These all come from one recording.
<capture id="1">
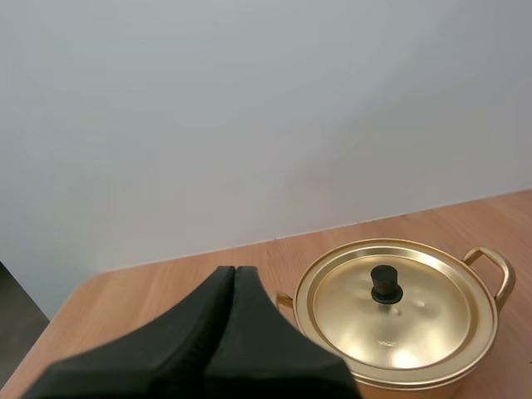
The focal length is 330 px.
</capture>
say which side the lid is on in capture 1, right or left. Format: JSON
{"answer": "right"}

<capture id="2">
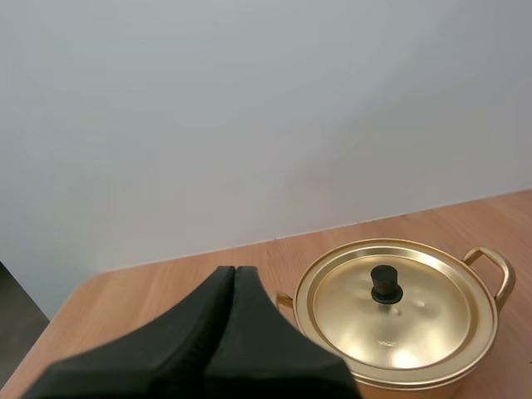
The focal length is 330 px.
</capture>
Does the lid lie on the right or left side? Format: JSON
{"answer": "right"}

